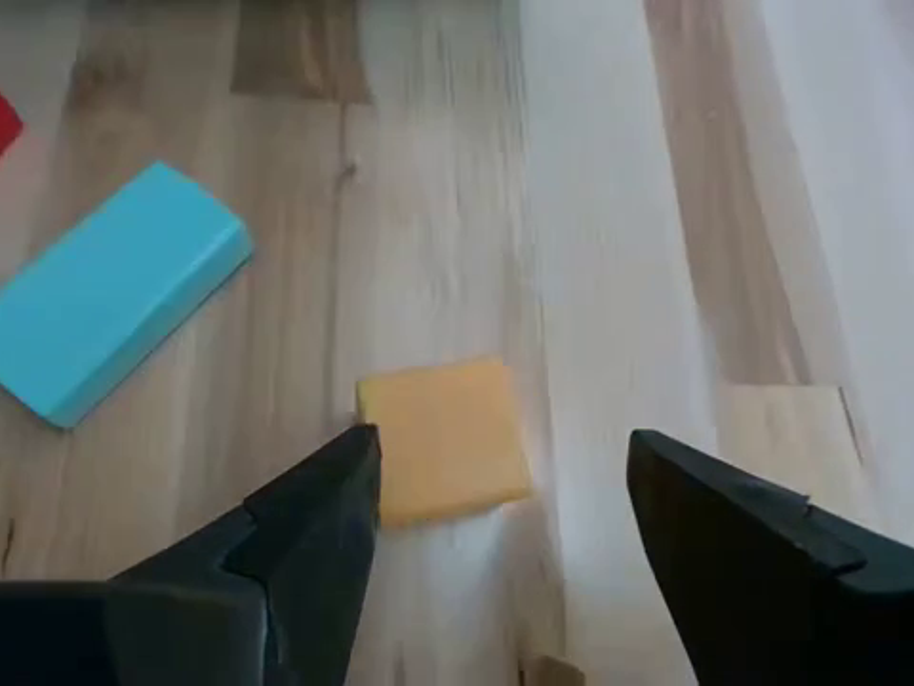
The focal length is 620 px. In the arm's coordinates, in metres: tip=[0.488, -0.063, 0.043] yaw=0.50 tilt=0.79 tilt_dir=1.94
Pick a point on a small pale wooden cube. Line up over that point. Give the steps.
Small pale wooden cube: pixel (438, 408)
Going straight down, the gripper lands at: (498, 466)
Offset right in the picture ≈ -0.012 m
Offset up in the picture ≈ 0.011 m
Picture right, in the arm's axes = (cos(yaw), sin(yaw)) = (cos(0.50), sin(0.50)) = (0.878, 0.479)
Picture up, in the arm's axes = (-sin(yaw), cos(yaw)) = (-0.479, 0.878)
Move = offset right × picture right + offset up × picture up = -0.012 × (0.878, 0.479) + 0.011 × (-0.479, 0.878) = (-0.016, 0.004) m
New position = tip + move = (0.488, -0.063) + (-0.016, 0.004) = (0.472, -0.059) m
Length of the move = √((-0.016)² + 0.004²) = 0.016 m
Already lined up (within 0.02 m)? 0.016 < 0.02, so yes
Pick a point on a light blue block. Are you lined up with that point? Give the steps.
Light blue block: pixel (71, 324)
Going straight down, the gripper lands at: (498, 466)
Offset right in the picture ≈ -0.091 m
Offset up in the picture ≈ 0.030 m
Picture right, in the arm's axes = (cos(yaw), sin(yaw)) = (cos(0.50), sin(0.50)) = (0.878, 0.479)
Picture up, in the arm's axes = (-sin(yaw), cos(yaw)) = (-0.479, 0.878)
Move = offset right × picture right + offset up × picture up = -0.091 × (0.878, 0.479) + 0.030 × (-0.479, 0.878) = (-0.094, -0.017) m
New position = tip + move = (0.488, -0.063) + (-0.094, -0.017) = (0.394, -0.080) m
Length of the move = √((-0.094)² + (-0.017)²) = 0.096 m
Lined up (within 0.02 m)? 0.096 ≥ 0.02, so no
